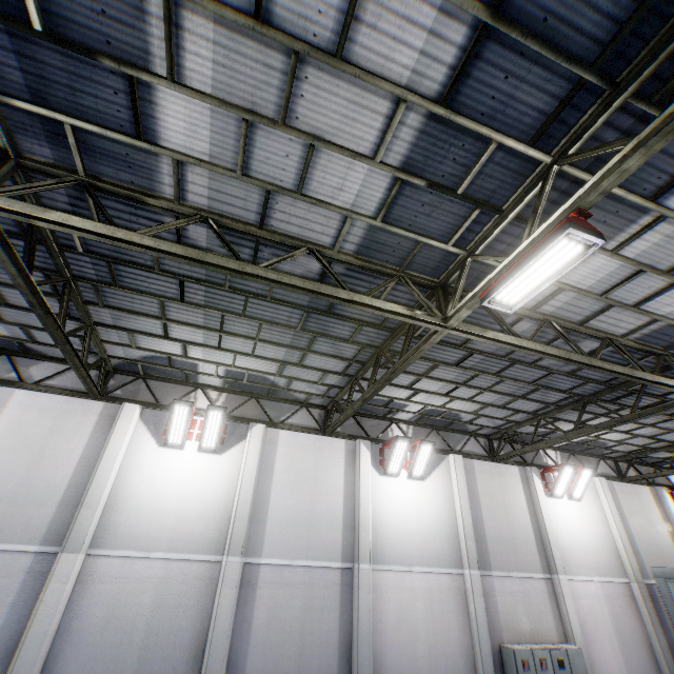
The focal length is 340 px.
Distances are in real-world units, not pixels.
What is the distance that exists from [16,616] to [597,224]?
1469cm

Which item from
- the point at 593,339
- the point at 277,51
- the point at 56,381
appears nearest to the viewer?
the point at 277,51

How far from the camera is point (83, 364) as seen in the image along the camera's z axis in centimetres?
895

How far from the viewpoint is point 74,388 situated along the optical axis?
34.8ft

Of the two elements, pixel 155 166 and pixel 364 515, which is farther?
pixel 364 515

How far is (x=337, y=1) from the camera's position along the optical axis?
3.62m

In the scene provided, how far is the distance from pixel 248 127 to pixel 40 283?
5109 millimetres

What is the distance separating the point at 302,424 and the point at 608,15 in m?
11.9

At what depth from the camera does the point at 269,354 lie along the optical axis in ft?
32.8

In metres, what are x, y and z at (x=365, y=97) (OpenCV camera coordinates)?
(0.37, -3.10, 4.36)

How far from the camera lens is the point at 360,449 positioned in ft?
40.9

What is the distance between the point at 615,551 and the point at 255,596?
48.9 ft

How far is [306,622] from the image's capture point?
9.52 m

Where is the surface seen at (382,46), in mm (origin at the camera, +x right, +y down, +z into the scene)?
(533, -3375, 3920)

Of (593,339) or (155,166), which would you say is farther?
(593,339)

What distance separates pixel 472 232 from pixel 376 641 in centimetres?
1150

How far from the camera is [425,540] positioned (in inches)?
464

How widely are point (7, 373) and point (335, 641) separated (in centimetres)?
1247

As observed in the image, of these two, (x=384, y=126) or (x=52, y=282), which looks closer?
(x=384, y=126)

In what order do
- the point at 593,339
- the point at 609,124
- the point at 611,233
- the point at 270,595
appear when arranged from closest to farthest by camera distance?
the point at 609,124
the point at 611,233
the point at 593,339
the point at 270,595

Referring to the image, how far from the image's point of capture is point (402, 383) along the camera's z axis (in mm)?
11219

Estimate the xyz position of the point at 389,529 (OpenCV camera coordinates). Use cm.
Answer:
(179, 660, 1157)

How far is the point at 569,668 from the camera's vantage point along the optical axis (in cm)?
1062
